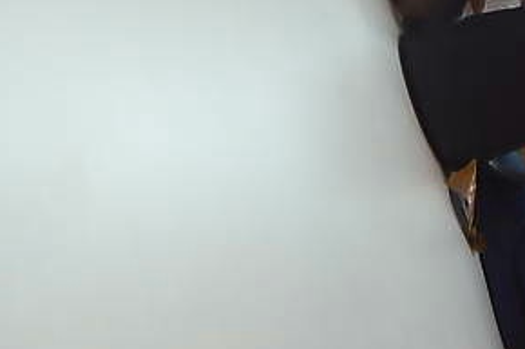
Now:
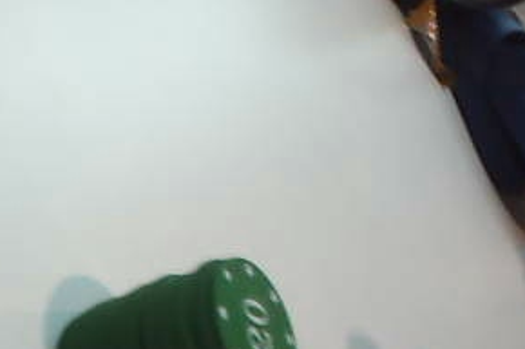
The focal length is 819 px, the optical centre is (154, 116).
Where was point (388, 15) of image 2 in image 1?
[430, 172]
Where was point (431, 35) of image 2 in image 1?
[469, 198]
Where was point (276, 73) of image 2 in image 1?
[326, 216]
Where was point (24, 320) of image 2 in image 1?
out of view
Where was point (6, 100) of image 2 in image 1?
[102, 210]
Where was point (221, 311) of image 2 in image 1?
out of view
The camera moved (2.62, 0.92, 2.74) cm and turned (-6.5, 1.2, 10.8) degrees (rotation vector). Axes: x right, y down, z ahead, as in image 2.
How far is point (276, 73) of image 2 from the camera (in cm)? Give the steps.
In image 1: (326, 216)
Lens distortion: small
With the camera's turn undone = (326, 216) rotated by (6.5, -1.2, -10.8) degrees = (314, 91)
Parallax in x = 314 − 276 = 38 px
Pixels from centre = 314 − 154 = 160 px
Depth = (focal length × move right − pixels from centre × move ahead) / parallax = (819 × 2.62 − 160 × 2.74) / 38 = (2145.78 − 438.4) / 38 = 1707.38 / 38 = 44.9 cm
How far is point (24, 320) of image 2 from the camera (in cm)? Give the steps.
In image 1: out of view, so can't triangulate
Depth by eye ≈ 22.9 cm
